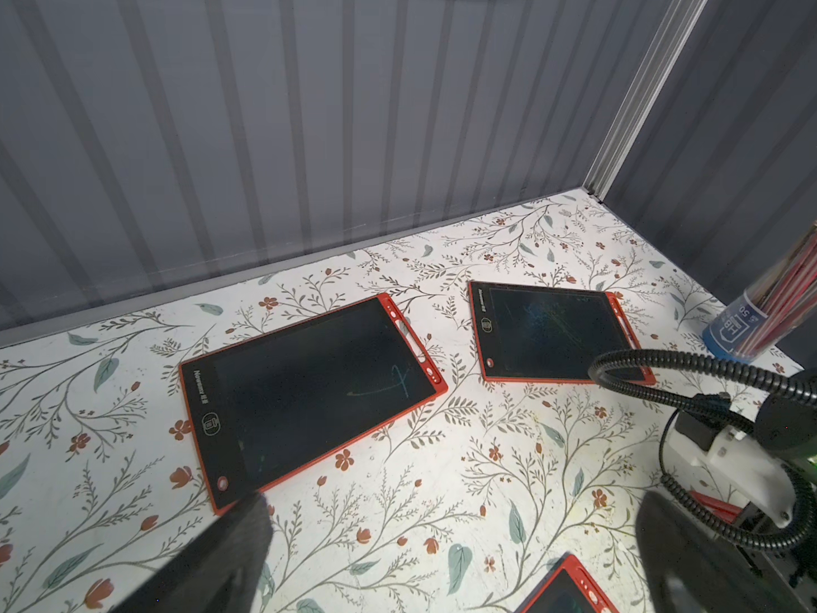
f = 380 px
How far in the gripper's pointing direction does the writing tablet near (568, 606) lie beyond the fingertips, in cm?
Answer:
Approx. 9.9 centimeters.
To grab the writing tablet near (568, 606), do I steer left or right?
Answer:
Right.
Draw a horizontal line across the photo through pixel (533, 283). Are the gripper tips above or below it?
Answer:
Below.
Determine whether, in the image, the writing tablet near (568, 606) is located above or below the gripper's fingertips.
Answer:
Below.
